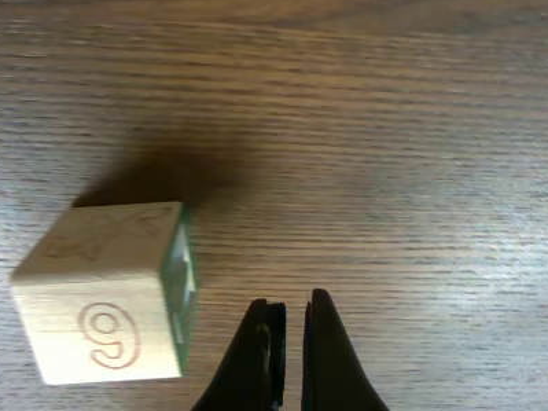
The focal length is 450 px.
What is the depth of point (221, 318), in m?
0.130
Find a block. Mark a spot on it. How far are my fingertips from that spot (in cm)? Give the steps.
Where the fingertips would meet: pixel (273, 322), depth ≈ 9.5 cm
Block: pixel (105, 286), depth ≈ 8.5 cm
Ahead = object depth - fingertip depth = 8.5 - 9.5 = -1.0 cm
Right of the fingertips ≈ -3.2 cm
Down from the fingertips ≈ -1.0 cm
Total distance = sqrt(ahead^2 + right^2 + down^2) = sqrt((-1.0)^2 + (-3.2)^2 + (-1.0)^2) = 3.5 cm
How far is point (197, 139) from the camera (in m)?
0.109
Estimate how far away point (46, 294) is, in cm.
8.5
